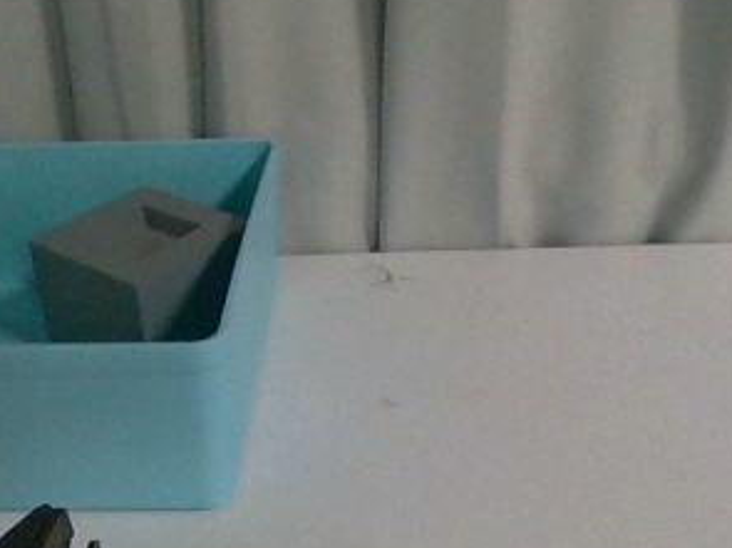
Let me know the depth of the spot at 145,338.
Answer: The camera is 52.7 centimeters from the spot at 145,338.
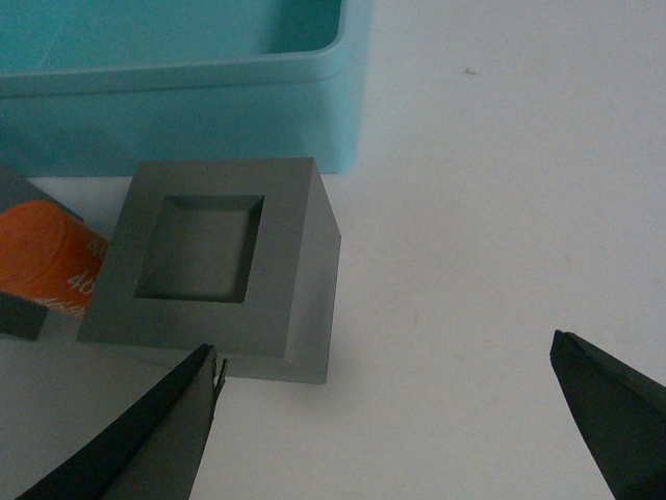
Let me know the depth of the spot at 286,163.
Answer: The camera is 18.9 centimeters from the spot at 286,163.
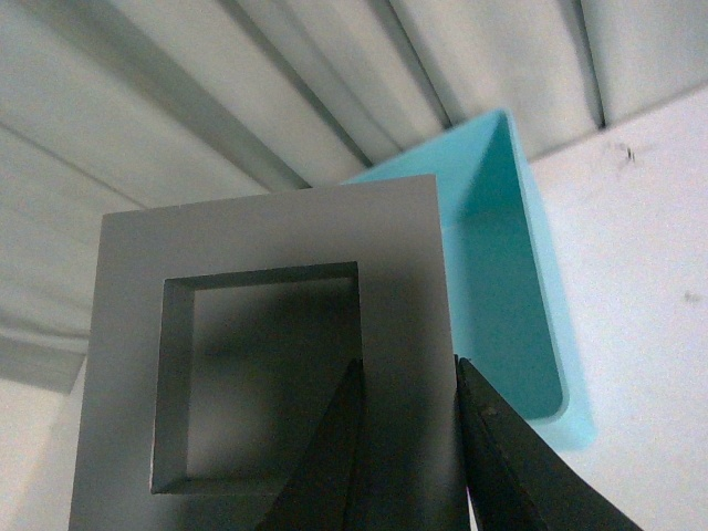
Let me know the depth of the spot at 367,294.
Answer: The camera is 9.7 centimeters from the spot at 367,294.
